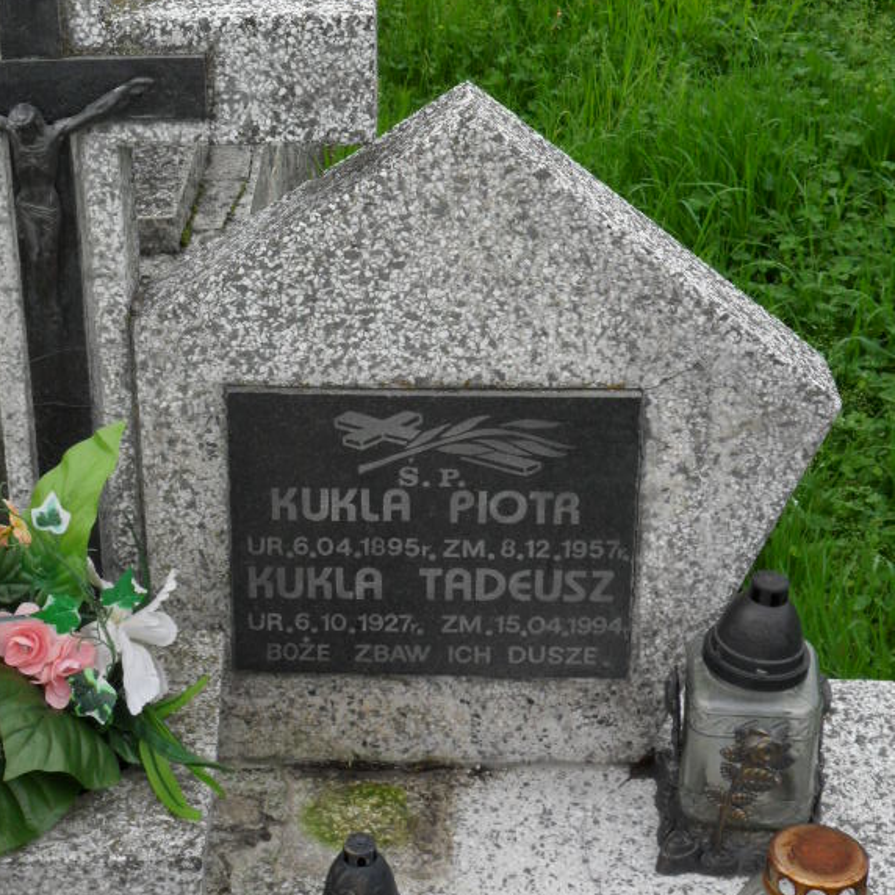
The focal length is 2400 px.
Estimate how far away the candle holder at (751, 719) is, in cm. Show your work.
Endpoints: (758, 572), (753, 833)
Physical size ≈ 24.1 cm
Size in the image = √((758 - 753)² + (833 - 572)²) = 261 px
Depth = focal length · physical size / size in the image = 2400 · 24.1 / 261 = 221.6 cm
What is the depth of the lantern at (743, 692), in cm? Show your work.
Endpoints: (769, 572), (762, 848)
Physical size ≈ 25.6 cm
Size in the image = √((769 - 762)² + (848 - 572)²) = 276 px
Depth = focal length · physical size / size in the image = 2400 · 25.6 / 276 = 222.6 cm
